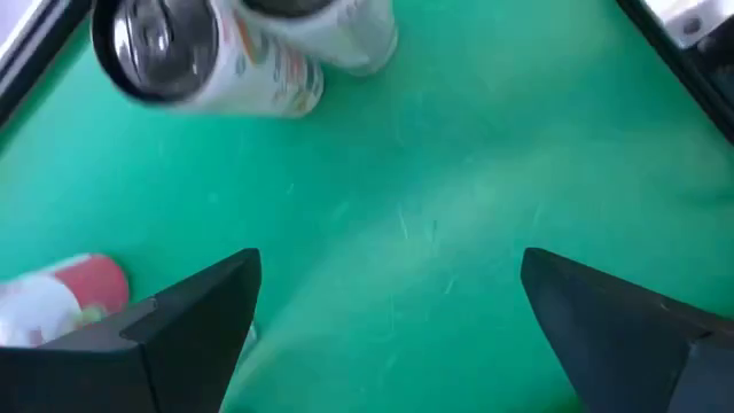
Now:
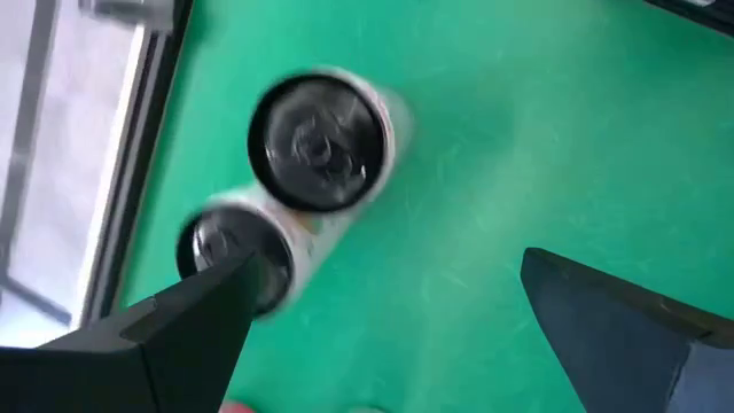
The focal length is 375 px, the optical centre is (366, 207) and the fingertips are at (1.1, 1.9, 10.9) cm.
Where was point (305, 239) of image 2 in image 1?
[239, 49]
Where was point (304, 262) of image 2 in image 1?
[228, 72]
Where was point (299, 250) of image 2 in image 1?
[228, 52]
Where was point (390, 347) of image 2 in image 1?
[286, 257]
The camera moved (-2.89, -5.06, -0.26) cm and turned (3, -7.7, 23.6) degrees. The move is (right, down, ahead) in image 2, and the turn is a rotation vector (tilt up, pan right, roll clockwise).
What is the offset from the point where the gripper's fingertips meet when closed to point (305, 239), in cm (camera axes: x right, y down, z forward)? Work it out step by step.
In image 1: (239, 49)
Lens distortion: small
Without the rotation = (239, 49) rotated by (-3, 7.7, -23.6) degrees = (248, 127)
Parallax in y = 127 − 239 = -112 px
Pixels from centre = 127 − 207 = -80 px
Depth = (focal length × move down − pixels from centre × move ahead) ÷ parallax = (375 × (-5.06) − (-80) × (-0.26)) ÷ (-112) = (-1897.5 − 20.8) ÷ (-112) = -1918.3 ÷ (-112) = 17.1 cm
Right of the camera = (x − centre x) × depth ÷ focal length = (305 − 366) × 17.1 ÷ 375 = -2.8 cm
Down from the camera = (y − centre y) × depth ÷ focal length = (239 − 207) × 17.1 ÷ 375 = 1.5 cm
From the fingertips = (right, down, depth) − fingertips = (-2.8, 1.5, 17.1) − (1.1, 1.9, 10.9) = (-3.9, -0.4, 6.2) cm
Between the fingers? no
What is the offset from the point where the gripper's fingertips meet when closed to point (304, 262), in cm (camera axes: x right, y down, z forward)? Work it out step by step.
In image 1: (228, 72)
Lens distortion: small
Without the rotation = (228, 72) rotated by (-3, 7.7, -23.6) degrees = (247, 151)
Parallax in y = 151 − 262 = -111 px
Pixels from centre = 151 − 207 = -56 px
Depth = (focal length × move down − pixels from centre × move ahead) ÷ parallax = (375 × (-5.06) − (-56) × (-0.26)) ÷ (-111) = (-1897.5 − 14.56) ÷ (-111) = -1912.06 ÷ (-111) = 17.2 cm
Right of the camera = (x − centre x) × depth ÷ focal length = (304 − 366) × 17.2 ÷ 375 = -2.8 cm
Down from the camera = (y − centre y) × depth ÷ focal length = (262 − 207) × 17.2 ÷ 375 = 2.5 cm
From the fingertips = (right, down, depth) − fingertips = (-2.8, 2.5, 17.2) − (1.1, 1.9, 10.9) = (-3.9, 0.6, 6.3) cm
Between the fingers? no
